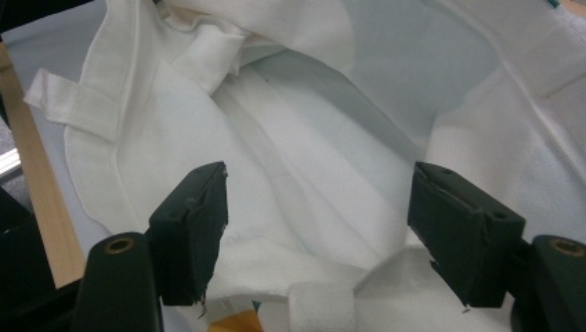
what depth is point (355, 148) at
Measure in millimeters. Approximately 242 mm.
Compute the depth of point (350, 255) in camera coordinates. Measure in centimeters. 19.9 cm.
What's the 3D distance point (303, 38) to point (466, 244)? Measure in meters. 0.206 m or so.
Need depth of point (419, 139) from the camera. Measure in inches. Somewhere near 8.7 in.
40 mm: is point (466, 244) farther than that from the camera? Yep
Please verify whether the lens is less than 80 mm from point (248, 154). Nope
